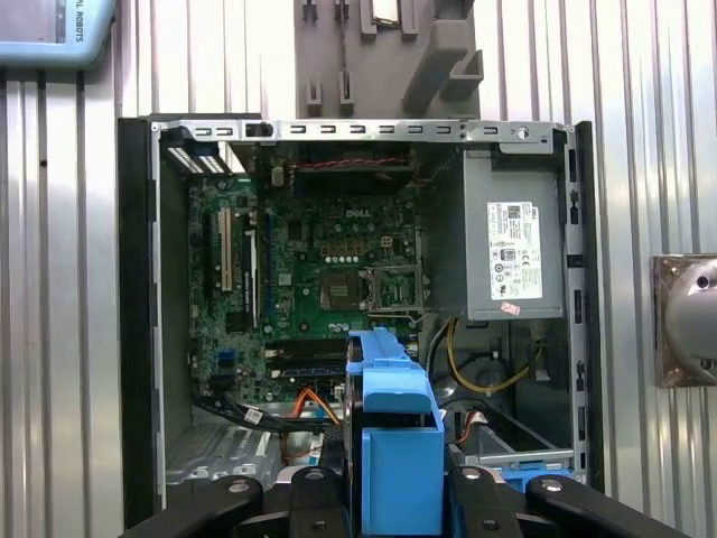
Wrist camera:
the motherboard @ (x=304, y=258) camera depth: 18.9 in
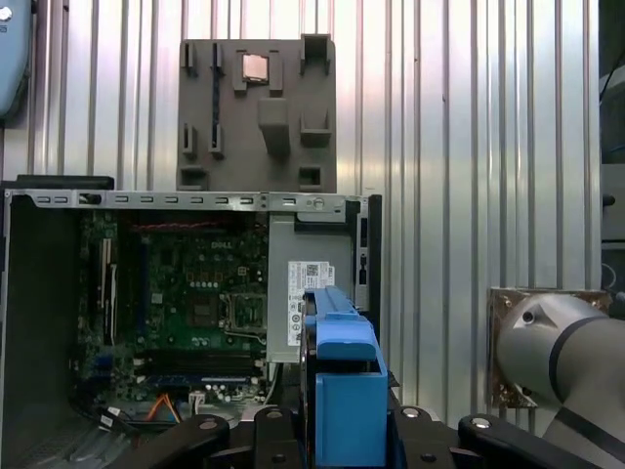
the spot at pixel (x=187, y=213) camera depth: 13.9 in
